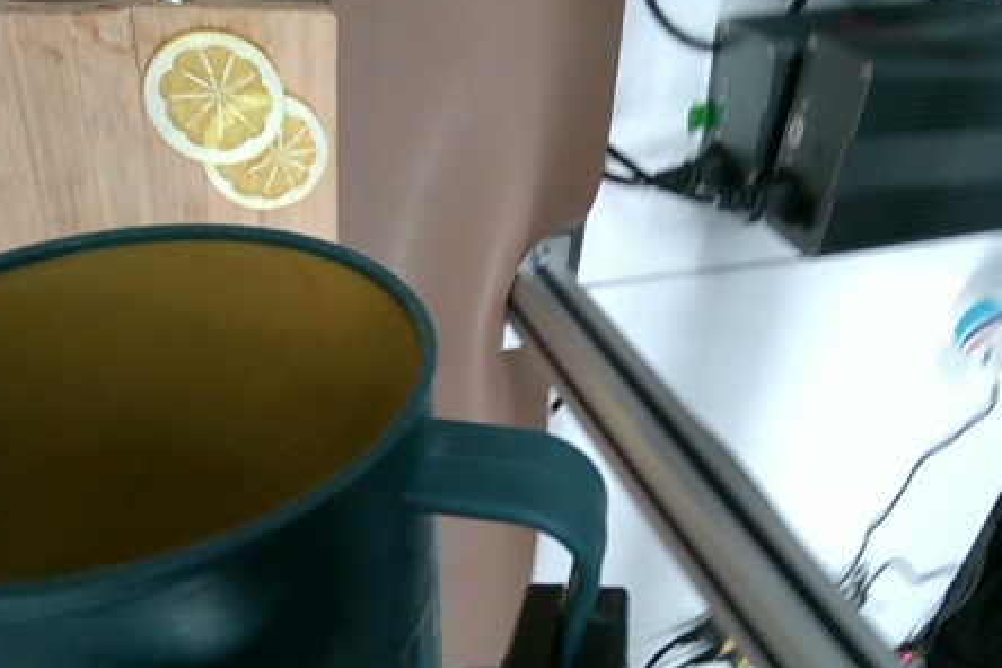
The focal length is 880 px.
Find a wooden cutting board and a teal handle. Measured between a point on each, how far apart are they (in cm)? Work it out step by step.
Wooden cutting board: pixel (32, 143), depth ~ 37.0 cm
Teal handle: pixel (490, 475), depth ~ 12.2 cm
Difference across the image ~ 25.7 cm
Depth difference = 37.0 - 12.2 = 24.8 cm
Distance = sqrt(difference across the image**2 + depth difference**2) = sqrt(25.7**2 + 24.8**2) = 35.7 cm
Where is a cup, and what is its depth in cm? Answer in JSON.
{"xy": [179, 463], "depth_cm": 16.0}
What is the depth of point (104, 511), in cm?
15.5
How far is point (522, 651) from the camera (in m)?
0.137
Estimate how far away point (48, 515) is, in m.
0.148
